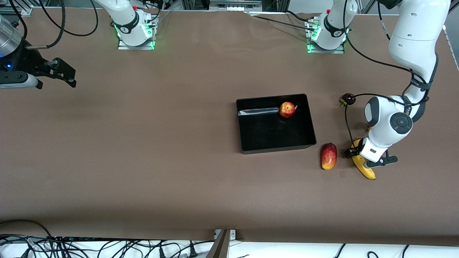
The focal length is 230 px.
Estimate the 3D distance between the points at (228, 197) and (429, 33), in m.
0.863
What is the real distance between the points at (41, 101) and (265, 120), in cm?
111.1
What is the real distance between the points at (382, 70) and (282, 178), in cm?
78.9
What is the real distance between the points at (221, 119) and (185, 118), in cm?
17.8
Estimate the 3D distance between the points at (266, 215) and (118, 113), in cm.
84.0
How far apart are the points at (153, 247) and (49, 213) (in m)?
0.470
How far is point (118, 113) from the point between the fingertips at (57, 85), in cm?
48.3
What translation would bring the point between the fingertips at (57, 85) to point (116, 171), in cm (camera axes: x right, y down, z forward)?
-2.0, 31.6, 38.7
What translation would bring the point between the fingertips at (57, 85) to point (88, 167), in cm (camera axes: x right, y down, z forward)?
-14.6, 29.7, 38.8
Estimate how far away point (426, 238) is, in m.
0.963
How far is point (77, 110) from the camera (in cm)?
114.4
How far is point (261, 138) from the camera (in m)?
1.095
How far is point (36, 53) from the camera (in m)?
0.545
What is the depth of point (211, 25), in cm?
129.6
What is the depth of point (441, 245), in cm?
95.9
